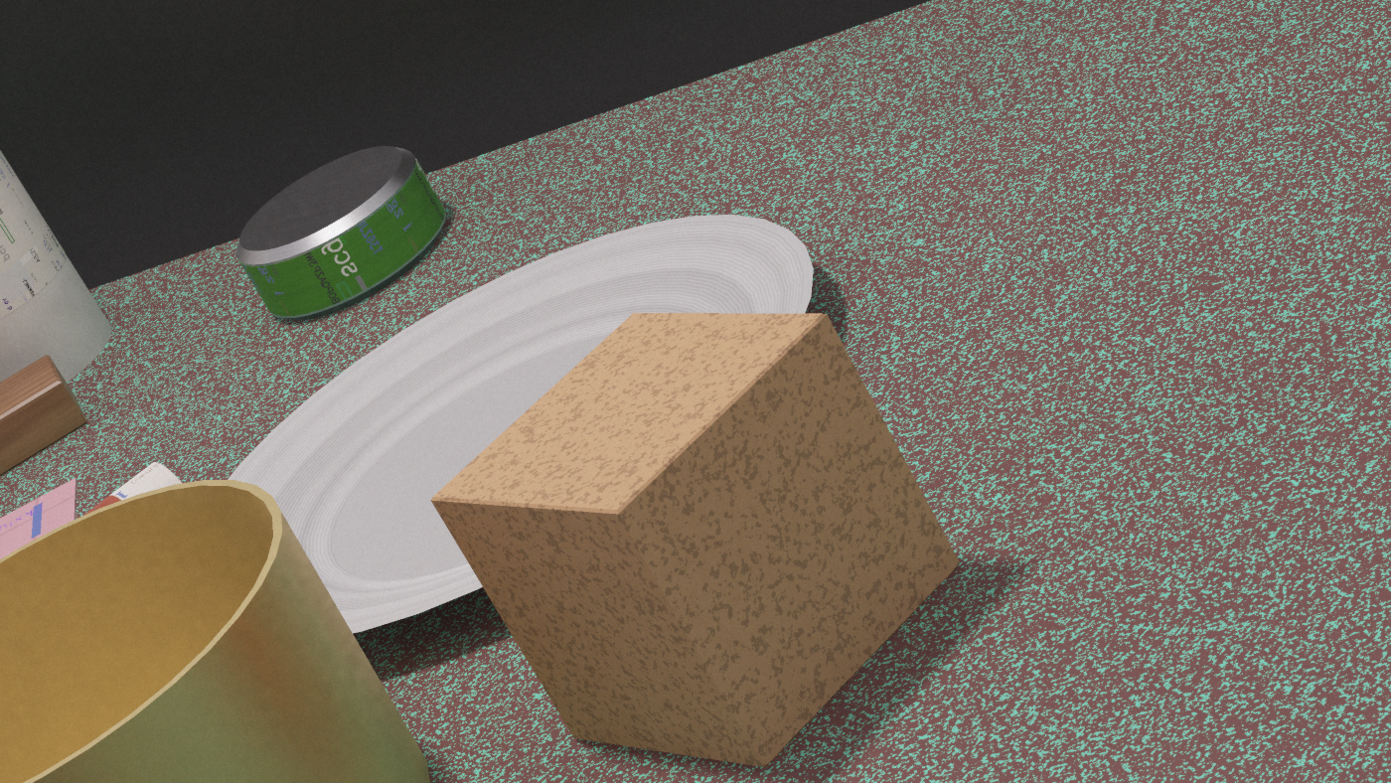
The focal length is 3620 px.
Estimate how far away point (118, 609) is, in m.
1.16
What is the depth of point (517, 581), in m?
1.04
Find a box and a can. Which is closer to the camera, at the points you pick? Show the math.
Box: pixel (699, 533), depth ≈ 99.3 cm
Can: pixel (341, 233), depth ≈ 146.8 cm
Depths: 99.3 < 146.8
Answer: box
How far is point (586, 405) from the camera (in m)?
1.04
